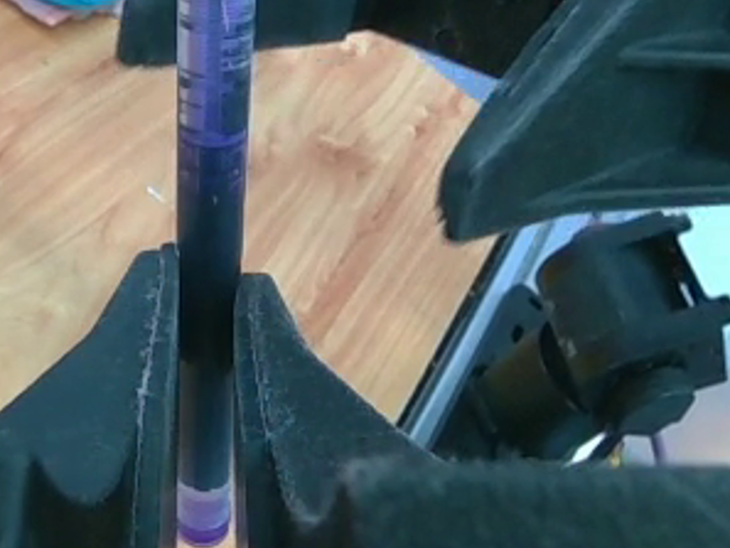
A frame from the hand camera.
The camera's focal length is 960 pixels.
Next: the point at (133, 1) or the point at (185, 52), which is closer to the camera?
the point at (185, 52)

How far from the camera would you say the point at (47, 433) is, in centimetres?
around 8.2 cm

i need the depth for the point at (352, 114)
Give it in centimetres.
around 65.8 cm

Depth to the point at (261, 160), please. Give it in centimetres.
around 58.4 cm

How far does the point at (642, 337) lie from the point of view of this shot, in centimetres?
around 45.3 cm

Report the point-to-point distance between the point at (133, 1) and the point at (185, 52). Give it in centimetres.
around 4.4 cm

What's the camera depth reading for the point at (419, 266), in centimetres?
around 61.0 cm

How far is the point at (352, 114) to the point at (47, 433), in centimetres?
around 59.0 cm

